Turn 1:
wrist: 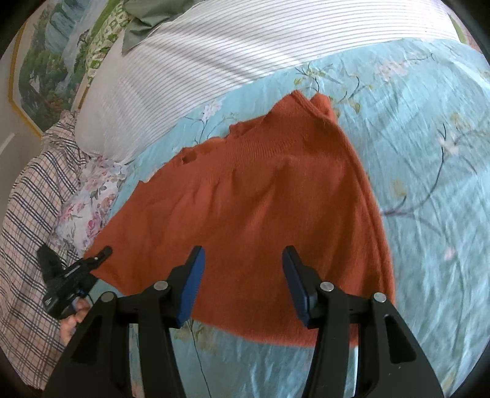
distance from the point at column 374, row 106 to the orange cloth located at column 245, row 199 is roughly 212 mm
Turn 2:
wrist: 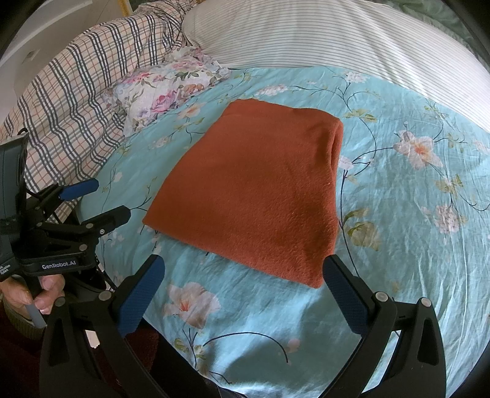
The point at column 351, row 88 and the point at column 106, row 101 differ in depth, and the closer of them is the point at column 351, row 88.
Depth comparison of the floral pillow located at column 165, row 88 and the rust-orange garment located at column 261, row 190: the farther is the floral pillow.
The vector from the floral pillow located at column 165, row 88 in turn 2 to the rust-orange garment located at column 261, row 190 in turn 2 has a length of 572 mm.
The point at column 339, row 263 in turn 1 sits 113 mm from the camera.
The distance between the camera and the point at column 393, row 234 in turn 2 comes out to 163 mm.
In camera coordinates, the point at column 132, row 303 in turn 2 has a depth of 67 mm.
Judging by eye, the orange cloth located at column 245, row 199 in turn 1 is 224 mm from the camera.
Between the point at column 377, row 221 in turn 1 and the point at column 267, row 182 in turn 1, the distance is 133 mm.
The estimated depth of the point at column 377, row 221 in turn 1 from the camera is 109 mm.
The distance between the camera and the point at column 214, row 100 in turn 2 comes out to 498 mm.
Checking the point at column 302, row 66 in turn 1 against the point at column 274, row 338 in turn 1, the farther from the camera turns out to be the point at column 302, row 66 in turn 1.
